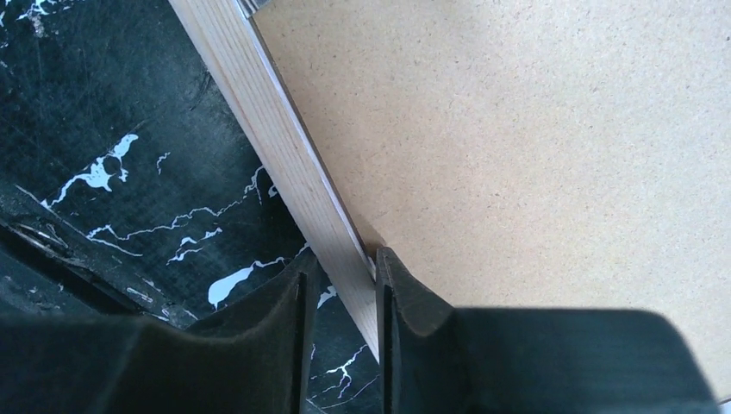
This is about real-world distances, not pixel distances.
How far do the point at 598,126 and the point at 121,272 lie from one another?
0.650 ft

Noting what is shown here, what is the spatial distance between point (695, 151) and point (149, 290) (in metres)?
0.235

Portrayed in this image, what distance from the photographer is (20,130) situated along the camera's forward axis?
0.121 metres

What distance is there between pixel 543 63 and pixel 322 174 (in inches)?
3.34

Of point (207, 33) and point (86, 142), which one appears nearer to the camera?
point (207, 33)

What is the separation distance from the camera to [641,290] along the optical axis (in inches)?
7.44

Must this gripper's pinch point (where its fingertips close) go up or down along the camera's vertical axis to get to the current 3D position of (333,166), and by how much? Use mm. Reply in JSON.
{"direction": "up", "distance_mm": 33}

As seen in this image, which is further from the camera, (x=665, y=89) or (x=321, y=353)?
(x=321, y=353)

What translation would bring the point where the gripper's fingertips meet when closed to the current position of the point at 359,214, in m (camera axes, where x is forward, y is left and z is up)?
(-0.004, -0.005, 0.016)

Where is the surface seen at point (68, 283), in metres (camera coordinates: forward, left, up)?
(0.153, 0.123, -0.030)

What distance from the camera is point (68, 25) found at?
0.110 meters

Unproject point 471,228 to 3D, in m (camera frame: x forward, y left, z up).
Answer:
(0.157, -0.044, -0.007)

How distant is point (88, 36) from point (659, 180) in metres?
0.217

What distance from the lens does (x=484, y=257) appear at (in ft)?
0.541

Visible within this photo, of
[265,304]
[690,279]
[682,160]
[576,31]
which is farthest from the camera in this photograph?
[690,279]

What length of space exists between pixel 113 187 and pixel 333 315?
10.4cm

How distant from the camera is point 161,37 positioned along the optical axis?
11.4 cm

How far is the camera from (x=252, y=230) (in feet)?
0.491

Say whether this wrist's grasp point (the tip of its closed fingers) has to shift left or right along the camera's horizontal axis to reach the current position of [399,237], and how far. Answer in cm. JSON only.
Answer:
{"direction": "right", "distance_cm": 2.1}

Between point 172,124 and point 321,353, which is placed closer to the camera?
point 172,124

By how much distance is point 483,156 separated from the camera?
14.2cm

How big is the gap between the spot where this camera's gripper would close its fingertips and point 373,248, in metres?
0.012

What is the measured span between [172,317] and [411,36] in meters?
0.151

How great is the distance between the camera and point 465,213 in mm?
153

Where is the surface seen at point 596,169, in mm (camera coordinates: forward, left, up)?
(151, -94, 17)

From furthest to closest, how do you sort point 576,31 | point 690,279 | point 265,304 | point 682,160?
point 690,279 → point 682,160 → point 576,31 → point 265,304

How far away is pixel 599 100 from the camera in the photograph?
13.6cm
